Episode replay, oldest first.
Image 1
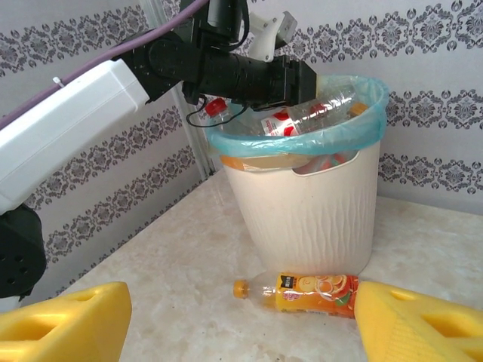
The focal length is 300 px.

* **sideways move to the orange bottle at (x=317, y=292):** 0.11 meters to the right.
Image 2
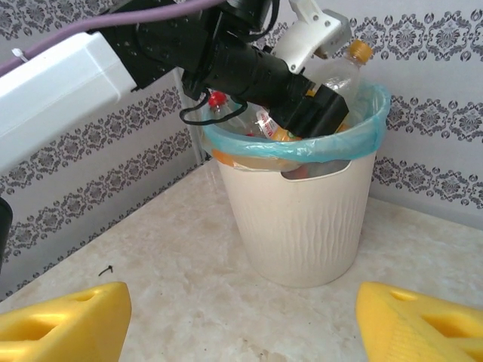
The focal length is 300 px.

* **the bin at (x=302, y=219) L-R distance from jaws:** 0.09 meters to the right.
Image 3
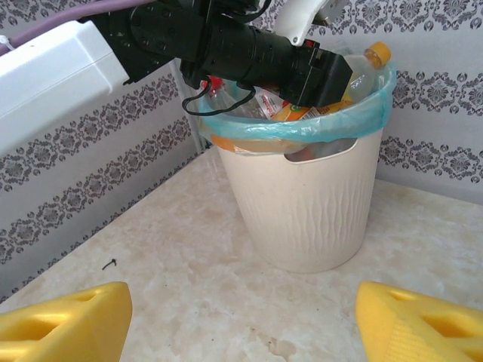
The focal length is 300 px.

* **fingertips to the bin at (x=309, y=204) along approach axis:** 0.28 meters.
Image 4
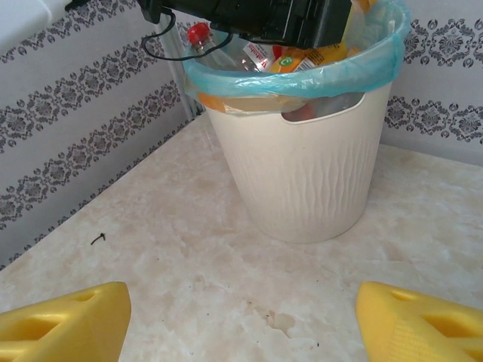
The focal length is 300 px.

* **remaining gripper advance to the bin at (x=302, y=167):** 0.27 meters.
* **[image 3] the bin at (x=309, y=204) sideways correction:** 0.09 meters to the right.
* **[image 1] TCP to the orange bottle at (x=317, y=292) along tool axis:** 0.26 meters.
